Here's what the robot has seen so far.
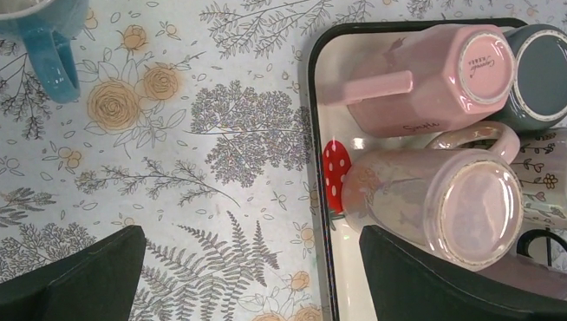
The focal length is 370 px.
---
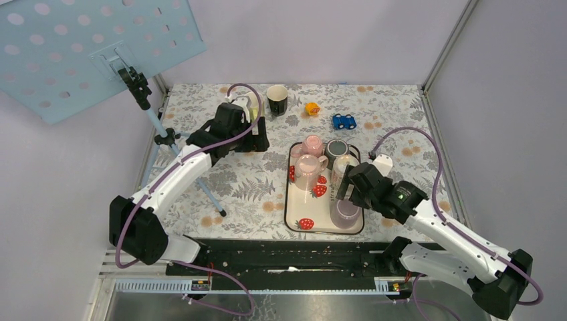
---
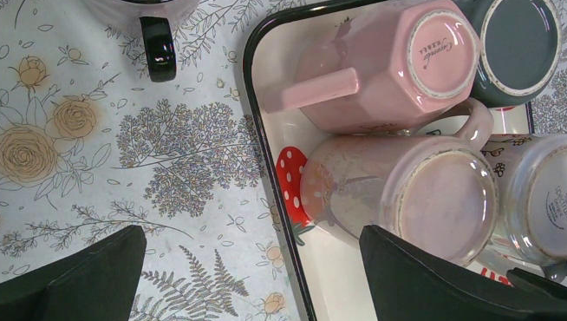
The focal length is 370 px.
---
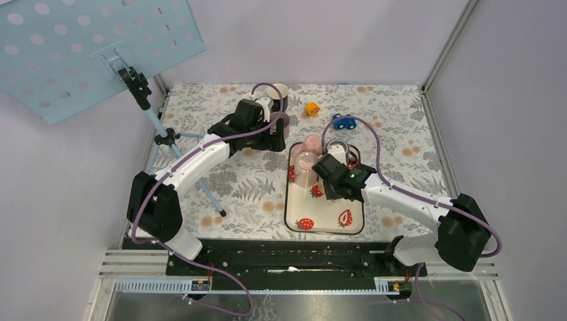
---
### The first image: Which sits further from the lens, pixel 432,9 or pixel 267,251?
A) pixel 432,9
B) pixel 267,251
A)

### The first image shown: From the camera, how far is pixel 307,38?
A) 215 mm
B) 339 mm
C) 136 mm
B)

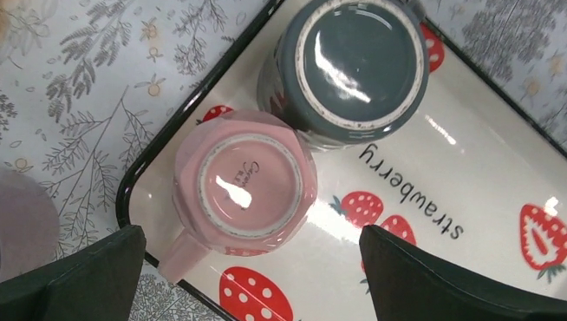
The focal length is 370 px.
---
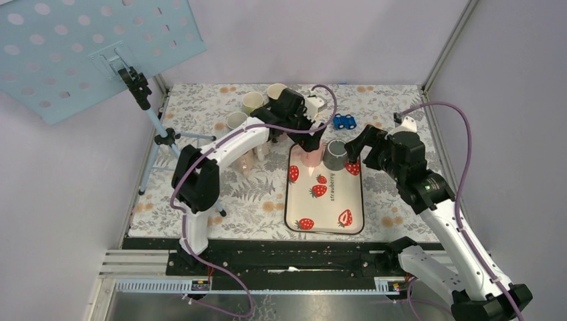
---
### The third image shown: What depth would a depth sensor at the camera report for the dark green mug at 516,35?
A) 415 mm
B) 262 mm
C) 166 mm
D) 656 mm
B)

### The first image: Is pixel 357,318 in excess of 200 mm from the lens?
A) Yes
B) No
A)

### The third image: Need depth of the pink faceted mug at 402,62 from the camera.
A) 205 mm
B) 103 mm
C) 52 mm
A)

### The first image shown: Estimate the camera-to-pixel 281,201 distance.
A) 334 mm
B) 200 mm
A)

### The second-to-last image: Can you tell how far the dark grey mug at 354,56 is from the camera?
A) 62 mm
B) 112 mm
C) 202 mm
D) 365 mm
C)

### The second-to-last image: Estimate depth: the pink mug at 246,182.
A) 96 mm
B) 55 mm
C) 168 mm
C)

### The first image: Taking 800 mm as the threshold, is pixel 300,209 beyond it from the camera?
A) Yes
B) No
B)

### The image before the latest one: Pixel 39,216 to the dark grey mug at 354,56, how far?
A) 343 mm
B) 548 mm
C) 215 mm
C)

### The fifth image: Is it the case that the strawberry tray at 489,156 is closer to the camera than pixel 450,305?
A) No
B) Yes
A)

